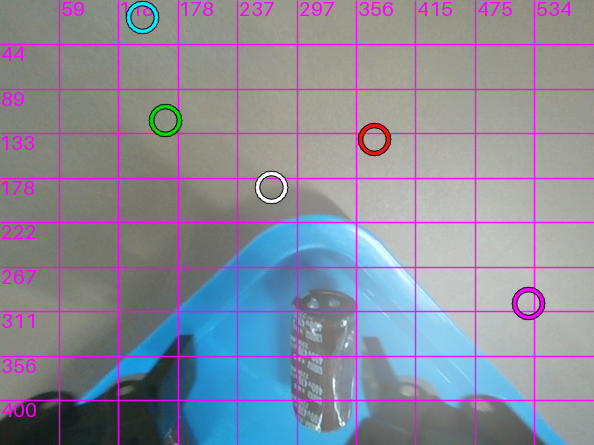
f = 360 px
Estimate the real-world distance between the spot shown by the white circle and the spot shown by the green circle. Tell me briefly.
About 5.4 cm.

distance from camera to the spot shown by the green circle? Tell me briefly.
The spot shown by the green circle sits about 15.4 cm away.

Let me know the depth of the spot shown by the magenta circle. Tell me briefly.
Roughly 19.0 cm.

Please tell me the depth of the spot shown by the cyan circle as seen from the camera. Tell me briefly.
The spot shown by the cyan circle sits about 14.3 cm away.

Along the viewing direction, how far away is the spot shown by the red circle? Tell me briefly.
It's roughly 16.2 cm from the lens.

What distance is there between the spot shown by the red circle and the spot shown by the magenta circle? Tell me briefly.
They're about 12.3 cm apart.

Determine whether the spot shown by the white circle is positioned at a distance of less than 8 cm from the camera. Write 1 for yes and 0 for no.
0

